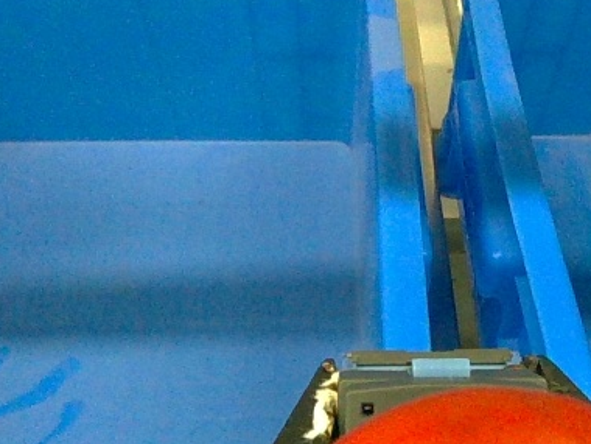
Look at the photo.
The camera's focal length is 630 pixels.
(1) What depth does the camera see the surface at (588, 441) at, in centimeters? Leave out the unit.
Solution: 6
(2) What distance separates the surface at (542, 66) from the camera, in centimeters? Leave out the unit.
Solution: 40
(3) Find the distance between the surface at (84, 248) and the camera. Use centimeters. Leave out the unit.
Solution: 43
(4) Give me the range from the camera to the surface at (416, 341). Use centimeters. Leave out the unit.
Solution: 20
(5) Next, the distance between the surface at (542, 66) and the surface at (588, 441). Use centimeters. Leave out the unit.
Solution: 38
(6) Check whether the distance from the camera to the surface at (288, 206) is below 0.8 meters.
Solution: Yes
